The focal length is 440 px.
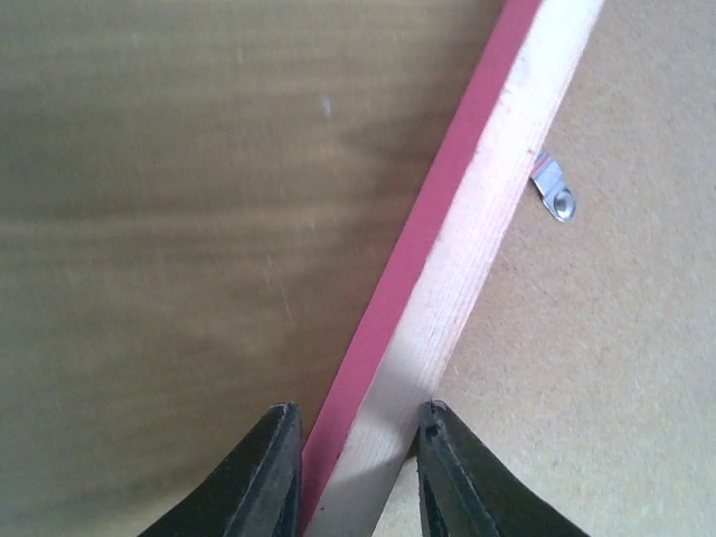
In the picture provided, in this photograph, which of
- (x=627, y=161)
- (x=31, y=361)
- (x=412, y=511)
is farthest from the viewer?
(x=627, y=161)

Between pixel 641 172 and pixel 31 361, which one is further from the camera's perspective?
pixel 641 172

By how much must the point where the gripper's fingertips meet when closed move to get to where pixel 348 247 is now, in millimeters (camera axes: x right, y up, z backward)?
(-3, 40, -6)

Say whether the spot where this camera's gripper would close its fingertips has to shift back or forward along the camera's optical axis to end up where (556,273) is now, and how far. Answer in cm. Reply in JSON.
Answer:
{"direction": "forward", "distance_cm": 3.3}

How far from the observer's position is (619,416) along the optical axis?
143 mm

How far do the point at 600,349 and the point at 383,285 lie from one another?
0.082 m

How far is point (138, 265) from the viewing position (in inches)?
3.48

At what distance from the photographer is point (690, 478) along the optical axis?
0.479 ft

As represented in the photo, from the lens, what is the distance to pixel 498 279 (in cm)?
12.0

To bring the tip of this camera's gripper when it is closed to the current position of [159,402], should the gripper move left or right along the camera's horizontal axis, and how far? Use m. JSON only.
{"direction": "left", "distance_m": 0.042}

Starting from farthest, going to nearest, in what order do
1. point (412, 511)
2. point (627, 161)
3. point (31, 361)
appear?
1. point (627, 161)
2. point (412, 511)
3. point (31, 361)

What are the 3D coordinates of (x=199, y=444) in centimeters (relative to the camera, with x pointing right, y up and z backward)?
(-3.4, -3.7, -9.5)

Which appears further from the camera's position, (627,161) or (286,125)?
(627,161)

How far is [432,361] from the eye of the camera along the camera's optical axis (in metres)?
0.095

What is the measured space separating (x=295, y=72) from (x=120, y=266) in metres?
0.055

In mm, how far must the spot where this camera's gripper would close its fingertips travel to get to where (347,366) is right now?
14

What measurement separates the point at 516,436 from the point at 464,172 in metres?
0.082

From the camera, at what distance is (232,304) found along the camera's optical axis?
0.095 m

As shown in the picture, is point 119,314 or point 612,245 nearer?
point 119,314

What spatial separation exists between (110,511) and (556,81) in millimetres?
134

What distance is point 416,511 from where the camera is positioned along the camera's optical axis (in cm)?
11.0

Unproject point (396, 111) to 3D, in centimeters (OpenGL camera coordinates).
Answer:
(0.9, 3.8, -10.2)

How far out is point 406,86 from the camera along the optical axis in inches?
4.03

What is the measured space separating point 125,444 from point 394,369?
58mm

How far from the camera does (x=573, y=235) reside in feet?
0.424

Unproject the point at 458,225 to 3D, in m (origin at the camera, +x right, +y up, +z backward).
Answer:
(0.022, 0.010, -0.093)
